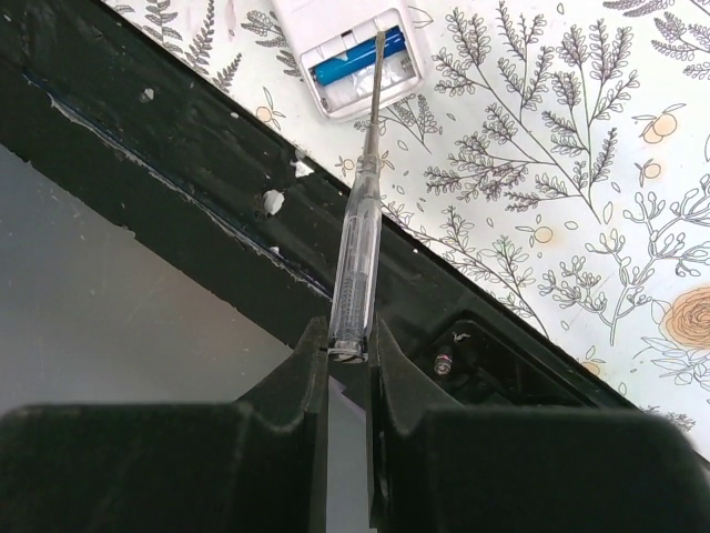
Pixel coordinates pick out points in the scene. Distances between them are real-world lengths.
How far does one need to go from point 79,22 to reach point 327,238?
0.178 meters

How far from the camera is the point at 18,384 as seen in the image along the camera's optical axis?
0.419m

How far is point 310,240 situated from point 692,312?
0.212 meters

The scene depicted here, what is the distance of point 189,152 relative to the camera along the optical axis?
0.256 m

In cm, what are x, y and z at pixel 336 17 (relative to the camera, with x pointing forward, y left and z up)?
(19.5, 0.8, 11.4)

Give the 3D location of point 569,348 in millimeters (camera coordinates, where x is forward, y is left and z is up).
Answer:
(254, -126, -45)

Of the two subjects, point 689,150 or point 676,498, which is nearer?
point 676,498

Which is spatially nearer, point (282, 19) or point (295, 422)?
point (295, 422)

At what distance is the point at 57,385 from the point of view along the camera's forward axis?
0.403 meters

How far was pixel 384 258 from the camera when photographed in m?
0.257

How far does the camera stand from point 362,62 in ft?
0.647

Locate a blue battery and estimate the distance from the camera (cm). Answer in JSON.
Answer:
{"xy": [357, 56], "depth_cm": 19.6}

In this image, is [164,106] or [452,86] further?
[164,106]

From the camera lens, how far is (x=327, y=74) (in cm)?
20.3

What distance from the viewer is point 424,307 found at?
268 millimetres

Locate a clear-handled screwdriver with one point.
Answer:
[357, 250]

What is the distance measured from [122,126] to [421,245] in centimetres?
19.1

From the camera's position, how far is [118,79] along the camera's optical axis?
0.244m

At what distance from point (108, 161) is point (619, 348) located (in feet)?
1.064
